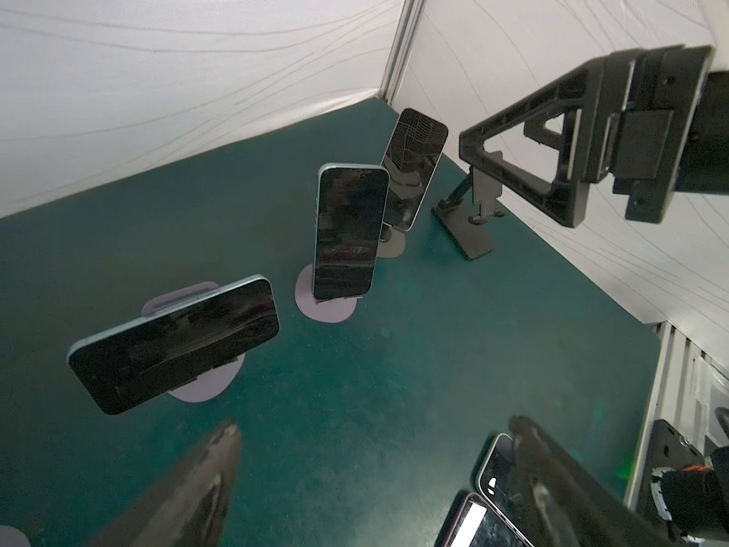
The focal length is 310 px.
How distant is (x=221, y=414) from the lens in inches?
12.69

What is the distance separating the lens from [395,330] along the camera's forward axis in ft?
1.36

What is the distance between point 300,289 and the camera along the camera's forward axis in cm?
41.0

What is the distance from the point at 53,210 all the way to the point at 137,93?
16.8 centimetres

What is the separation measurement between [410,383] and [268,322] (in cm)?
18.9

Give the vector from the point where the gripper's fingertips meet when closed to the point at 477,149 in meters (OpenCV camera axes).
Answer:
(0.064, -0.116, 0.080)

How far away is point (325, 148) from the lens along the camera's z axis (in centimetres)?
56.0

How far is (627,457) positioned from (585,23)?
0.58m

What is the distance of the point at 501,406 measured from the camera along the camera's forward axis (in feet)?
1.30

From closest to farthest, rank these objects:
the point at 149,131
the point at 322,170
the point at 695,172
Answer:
the point at 695,172
the point at 322,170
the point at 149,131

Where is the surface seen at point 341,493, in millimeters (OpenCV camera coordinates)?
(-22, 204, 314)

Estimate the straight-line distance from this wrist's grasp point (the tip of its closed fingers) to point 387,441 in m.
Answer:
0.28

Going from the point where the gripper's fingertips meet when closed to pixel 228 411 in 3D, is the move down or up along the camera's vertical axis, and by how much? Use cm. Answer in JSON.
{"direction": "down", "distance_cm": 8.4}

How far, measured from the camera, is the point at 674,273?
1.683ft

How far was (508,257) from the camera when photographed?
53.8 cm

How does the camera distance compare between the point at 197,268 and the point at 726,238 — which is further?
the point at 726,238

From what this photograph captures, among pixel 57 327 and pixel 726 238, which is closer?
pixel 57 327

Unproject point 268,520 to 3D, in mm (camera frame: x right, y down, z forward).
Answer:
(-86, 210, 292)

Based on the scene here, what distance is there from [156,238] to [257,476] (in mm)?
289

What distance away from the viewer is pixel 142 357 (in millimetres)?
251

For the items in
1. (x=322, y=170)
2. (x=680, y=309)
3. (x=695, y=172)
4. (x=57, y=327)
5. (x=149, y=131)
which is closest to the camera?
(x=695, y=172)

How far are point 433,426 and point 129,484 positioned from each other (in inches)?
11.74

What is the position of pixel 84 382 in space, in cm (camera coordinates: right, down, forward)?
(-20.3, 7.4, 23.5)

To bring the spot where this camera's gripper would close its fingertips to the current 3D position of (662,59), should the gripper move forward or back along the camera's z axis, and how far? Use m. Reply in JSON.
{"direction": "forward", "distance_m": 0.020}

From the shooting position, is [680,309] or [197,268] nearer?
[197,268]

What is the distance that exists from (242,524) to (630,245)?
27.34 inches

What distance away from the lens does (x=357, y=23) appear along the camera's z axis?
1.764ft
